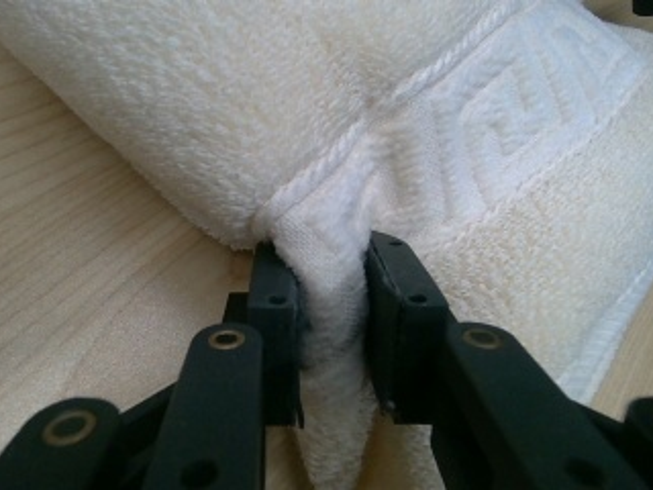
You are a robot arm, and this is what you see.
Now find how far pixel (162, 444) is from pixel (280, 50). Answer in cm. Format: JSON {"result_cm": 8}
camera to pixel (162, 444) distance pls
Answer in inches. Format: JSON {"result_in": 2}
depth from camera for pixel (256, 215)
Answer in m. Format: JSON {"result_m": 0.09}
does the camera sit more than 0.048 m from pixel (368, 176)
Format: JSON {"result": true}
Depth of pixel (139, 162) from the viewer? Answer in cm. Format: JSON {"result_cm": 10}
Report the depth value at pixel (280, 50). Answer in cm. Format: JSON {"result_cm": 9}
